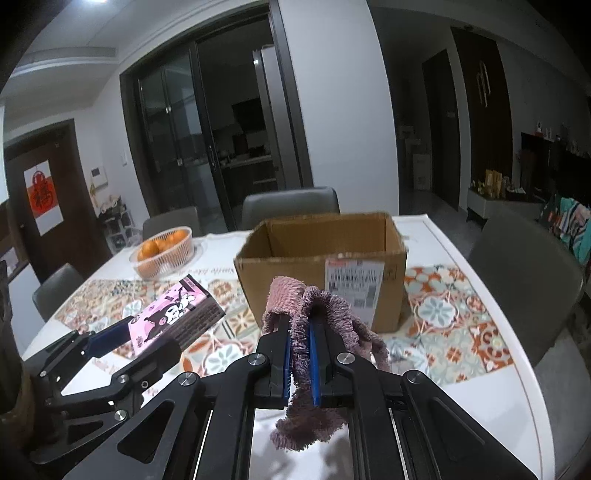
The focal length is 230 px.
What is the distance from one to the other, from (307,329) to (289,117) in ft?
5.20

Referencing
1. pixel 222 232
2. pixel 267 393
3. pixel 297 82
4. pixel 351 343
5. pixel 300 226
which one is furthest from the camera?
pixel 222 232

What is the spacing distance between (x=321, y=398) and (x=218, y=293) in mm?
490

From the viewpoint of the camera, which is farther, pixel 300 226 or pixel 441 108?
pixel 441 108

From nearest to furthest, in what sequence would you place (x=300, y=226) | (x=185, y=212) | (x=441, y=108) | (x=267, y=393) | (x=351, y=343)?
1. (x=267, y=393)
2. (x=351, y=343)
3. (x=300, y=226)
4. (x=185, y=212)
5. (x=441, y=108)

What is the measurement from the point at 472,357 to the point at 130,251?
1.31 meters

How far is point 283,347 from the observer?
81 mm

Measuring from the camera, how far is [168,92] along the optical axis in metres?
1.31

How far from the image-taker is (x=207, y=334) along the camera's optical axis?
0.39 m

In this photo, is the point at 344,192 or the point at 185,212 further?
the point at 344,192

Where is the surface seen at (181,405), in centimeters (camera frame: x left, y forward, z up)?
(3.5, 5.1, -4.5)

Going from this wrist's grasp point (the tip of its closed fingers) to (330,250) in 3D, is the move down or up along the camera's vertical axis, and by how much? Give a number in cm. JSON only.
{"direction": "up", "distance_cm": 4.4}

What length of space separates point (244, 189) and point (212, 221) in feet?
6.00

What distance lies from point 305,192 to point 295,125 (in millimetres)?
822

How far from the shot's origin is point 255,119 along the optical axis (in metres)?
3.19

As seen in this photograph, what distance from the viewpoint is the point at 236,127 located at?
3286mm

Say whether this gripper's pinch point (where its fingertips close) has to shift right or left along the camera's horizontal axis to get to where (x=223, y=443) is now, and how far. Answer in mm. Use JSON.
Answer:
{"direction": "left", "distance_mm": 20}

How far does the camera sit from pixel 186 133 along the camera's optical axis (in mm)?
1510

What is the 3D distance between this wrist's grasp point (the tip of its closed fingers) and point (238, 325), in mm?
316

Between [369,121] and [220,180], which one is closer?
[369,121]

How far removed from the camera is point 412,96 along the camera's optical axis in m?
2.62

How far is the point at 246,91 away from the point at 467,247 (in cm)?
367.1

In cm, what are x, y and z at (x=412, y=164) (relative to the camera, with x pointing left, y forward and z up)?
(-179.8, 309.8, 143.5)

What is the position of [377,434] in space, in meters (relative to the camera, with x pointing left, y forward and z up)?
(-0.020, 0.042, -0.046)

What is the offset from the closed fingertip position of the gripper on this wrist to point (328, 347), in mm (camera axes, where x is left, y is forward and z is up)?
(-10, -48, 1)

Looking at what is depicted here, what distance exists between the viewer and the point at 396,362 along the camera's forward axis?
28.3 centimetres

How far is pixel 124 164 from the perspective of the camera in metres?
1.57
